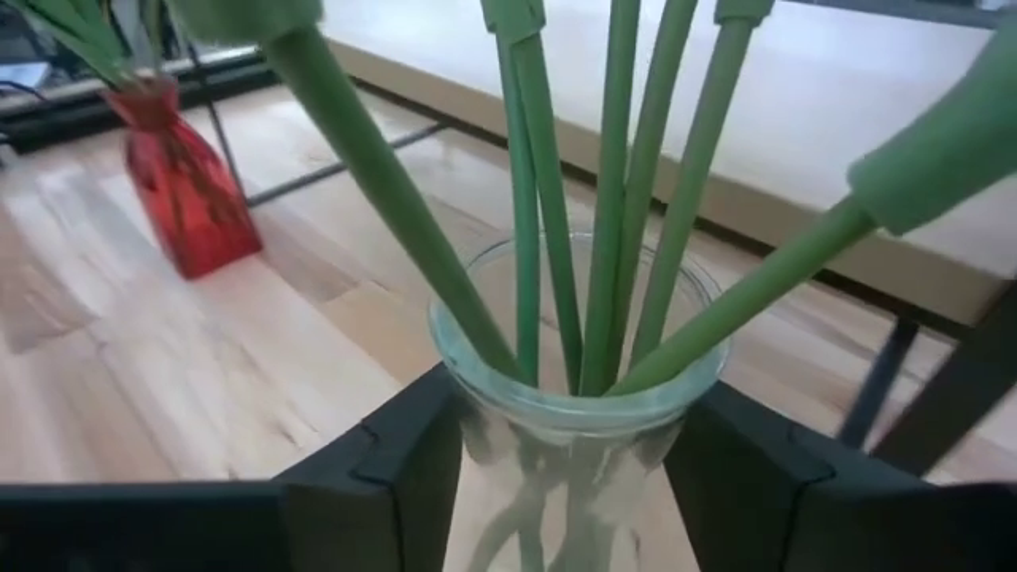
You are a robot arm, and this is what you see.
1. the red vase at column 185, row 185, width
5.0 centimetres
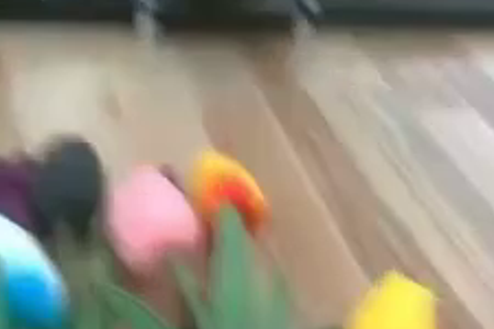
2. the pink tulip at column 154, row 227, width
3.3 centimetres
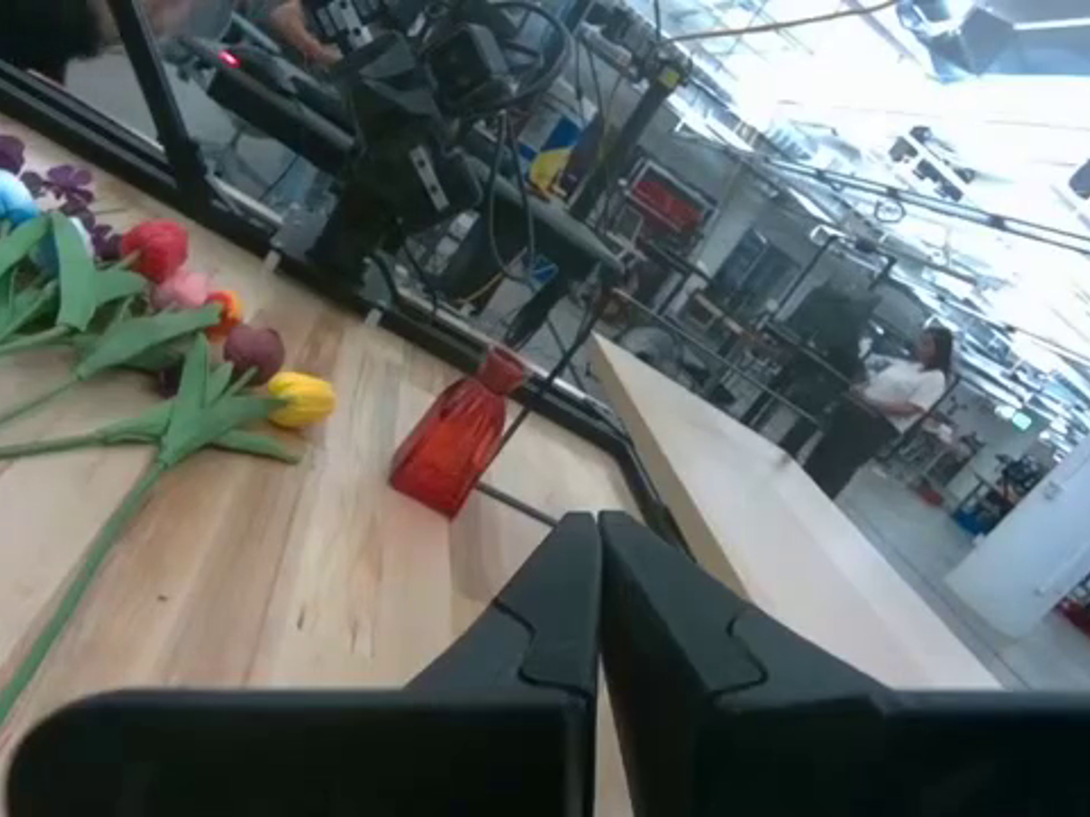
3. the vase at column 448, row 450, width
5.3 centimetres
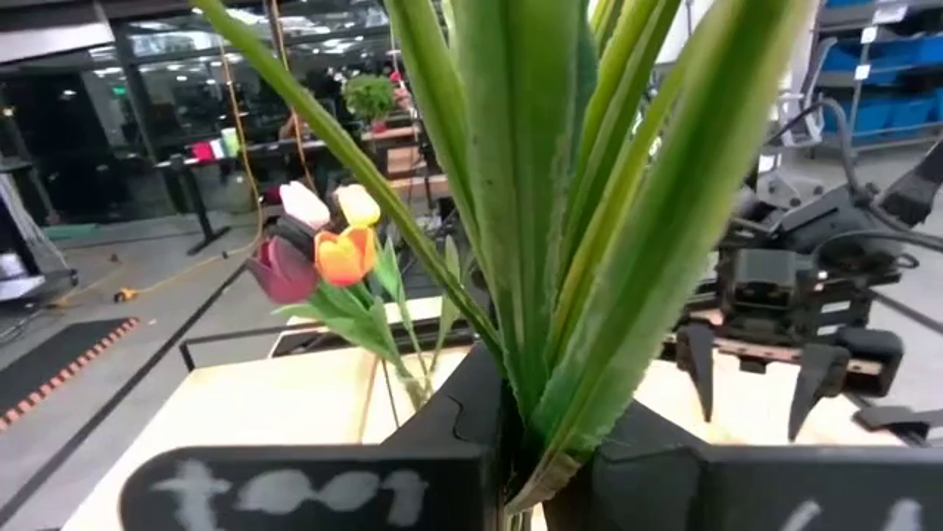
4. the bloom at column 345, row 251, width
4.0 centimetres
